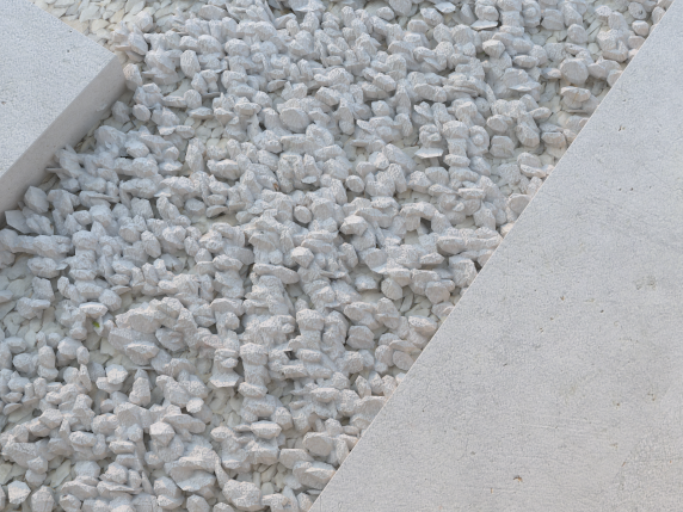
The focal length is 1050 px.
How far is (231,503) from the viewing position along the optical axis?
184 centimetres

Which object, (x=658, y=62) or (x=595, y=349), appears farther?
(x=658, y=62)

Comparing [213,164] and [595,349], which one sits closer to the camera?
[595,349]

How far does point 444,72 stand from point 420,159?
0.70 feet

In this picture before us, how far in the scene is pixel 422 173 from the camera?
82.0 inches

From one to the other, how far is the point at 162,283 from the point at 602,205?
0.85 metres

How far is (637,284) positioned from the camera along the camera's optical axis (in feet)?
6.36

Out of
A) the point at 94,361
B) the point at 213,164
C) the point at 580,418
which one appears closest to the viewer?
the point at 580,418

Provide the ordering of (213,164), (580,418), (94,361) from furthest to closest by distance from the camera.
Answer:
(213,164)
(94,361)
(580,418)

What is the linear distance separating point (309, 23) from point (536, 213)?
2.09 ft

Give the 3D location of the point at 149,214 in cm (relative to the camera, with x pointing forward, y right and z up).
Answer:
(206, -37, 8)

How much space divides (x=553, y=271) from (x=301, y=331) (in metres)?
0.48

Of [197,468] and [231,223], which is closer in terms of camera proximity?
[197,468]

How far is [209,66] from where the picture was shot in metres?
2.19

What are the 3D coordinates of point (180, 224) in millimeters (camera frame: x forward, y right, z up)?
(2050, -309, 59)

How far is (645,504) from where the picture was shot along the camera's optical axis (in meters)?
1.77

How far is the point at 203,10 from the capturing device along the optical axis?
2248 millimetres

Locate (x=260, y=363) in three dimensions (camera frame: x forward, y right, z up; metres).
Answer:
(1.91, -0.15, -0.20)

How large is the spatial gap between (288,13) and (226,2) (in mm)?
133

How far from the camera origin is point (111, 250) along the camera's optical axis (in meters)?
2.02

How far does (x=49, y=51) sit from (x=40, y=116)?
15 cm

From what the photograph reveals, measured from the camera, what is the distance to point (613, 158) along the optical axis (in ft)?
6.72

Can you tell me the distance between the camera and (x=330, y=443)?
1.85 meters
